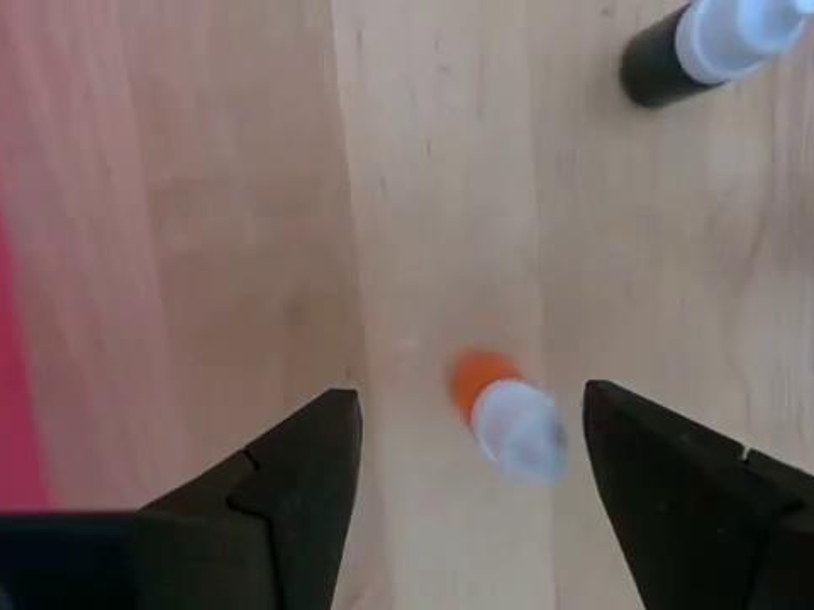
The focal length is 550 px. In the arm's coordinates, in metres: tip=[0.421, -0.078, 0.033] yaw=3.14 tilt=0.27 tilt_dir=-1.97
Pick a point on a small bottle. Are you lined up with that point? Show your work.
Small bottle: pixel (511, 414)
Going straight down, the gripper lands at: (441, 360)
Offset right in the picture ≈ 0.009 m
Offset up in the picture ≈ -0.004 m
Picture right, in the arm's axes = (cos(yaw), sin(yaw)) = (cos(3.14), sin(3.14)) = (-1.000, 0.002)
Picture up, in the arm's axes = (-sin(yaw), cos(yaw)) = (-0.002, -1.000)
Move = offset right × picture right + offset up × picture up = 0.009 × (-1.000, 0.002) + (-0.004) × (-0.002, -1.000) = (-0.009, 0.004) m
New position = tip + move = (0.421, -0.078) + (-0.009, 0.004) = (0.412, -0.074) m
Distance to move = √((-0.009)² + 0.004²) = 0.010 m
Lined up (within 0.02 m)? 0.010 < 0.02, so yes
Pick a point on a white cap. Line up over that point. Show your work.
White cap: pixel (733, 33)
Going straight down, the gripper lands at: (441, 360)
Offset right in the picture ≈ 0.050 m
Offset up in the picture ≈ 0.071 m
Picture right, in the arm's axes = (cos(yaw), sin(yaw)) = (cos(3.14), sin(3.14)) = (-1.000, 0.002)
Picture up, in the arm's axes = (-sin(yaw), cos(yaw)) = (-0.002, -1.000)
Move = offset right × picture right + offset up × picture up = 0.050 × (-1.000, 0.002) + 0.071 × (-0.002, -1.000) = (-0.050, -0.071) m
New position = tip + move = (0.421, -0.078) + (-0.050, -0.071) = (0.371, -0.149) m
Distance to move = √((-0.050)² + (-0.071)²) = 0.087 m
Already lined up (within 0.02 m)? 0.087 ≥ 0.02, so no
